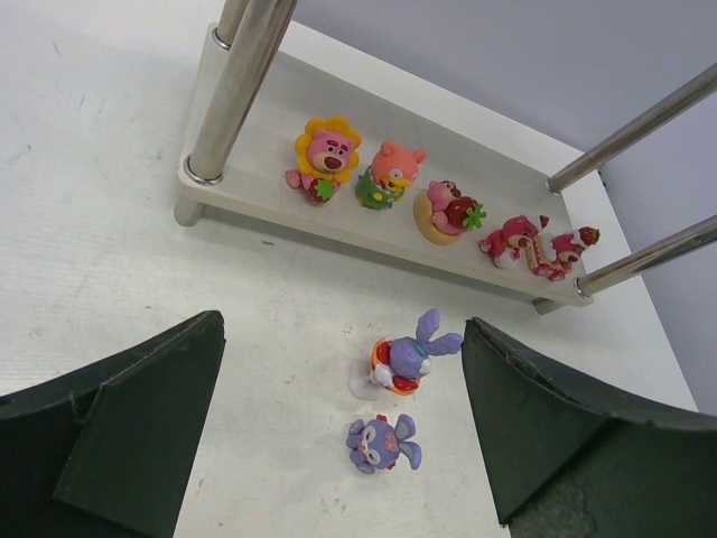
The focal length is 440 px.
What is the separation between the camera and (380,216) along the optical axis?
1.353ft

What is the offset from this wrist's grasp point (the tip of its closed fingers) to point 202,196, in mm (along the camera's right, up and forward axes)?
(-111, 76, 183)

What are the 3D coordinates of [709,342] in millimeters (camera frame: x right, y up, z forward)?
(593, -115, 730)

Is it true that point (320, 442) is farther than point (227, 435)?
Yes

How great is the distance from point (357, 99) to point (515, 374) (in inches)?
16.90

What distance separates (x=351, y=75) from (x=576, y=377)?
581 mm

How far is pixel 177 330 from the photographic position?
0.402 feet

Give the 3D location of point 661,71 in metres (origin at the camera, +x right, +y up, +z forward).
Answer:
(0.512, 0.340, 0.730)

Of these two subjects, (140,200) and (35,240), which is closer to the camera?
(35,240)

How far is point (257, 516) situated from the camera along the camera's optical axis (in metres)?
0.313

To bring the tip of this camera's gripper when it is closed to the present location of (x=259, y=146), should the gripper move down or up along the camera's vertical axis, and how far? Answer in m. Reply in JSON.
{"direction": "up", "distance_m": 0.126}

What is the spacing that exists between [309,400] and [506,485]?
28.1 centimetres

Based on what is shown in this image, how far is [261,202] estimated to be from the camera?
35.0 centimetres

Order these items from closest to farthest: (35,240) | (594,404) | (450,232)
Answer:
(594,404) < (35,240) < (450,232)

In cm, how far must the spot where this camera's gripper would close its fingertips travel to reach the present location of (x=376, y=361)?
22.5

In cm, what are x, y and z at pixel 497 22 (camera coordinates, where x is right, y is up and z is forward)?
(20.6, 36.4, 63.3)

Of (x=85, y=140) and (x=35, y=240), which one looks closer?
(x=35, y=240)

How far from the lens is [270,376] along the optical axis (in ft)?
1.187

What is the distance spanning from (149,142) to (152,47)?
0.120 meters

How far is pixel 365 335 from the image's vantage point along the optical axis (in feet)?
1.401

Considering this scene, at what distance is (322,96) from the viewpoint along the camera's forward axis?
0.442 m

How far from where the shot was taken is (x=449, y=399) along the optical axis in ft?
1.466

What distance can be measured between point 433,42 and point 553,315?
17.16 inches

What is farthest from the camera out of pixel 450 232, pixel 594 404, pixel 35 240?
pixel 450 232

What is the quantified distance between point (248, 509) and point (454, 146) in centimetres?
43.4

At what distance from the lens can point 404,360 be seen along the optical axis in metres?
0.352

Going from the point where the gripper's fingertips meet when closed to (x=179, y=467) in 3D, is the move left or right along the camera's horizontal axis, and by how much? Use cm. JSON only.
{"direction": "left", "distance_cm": 4.1}
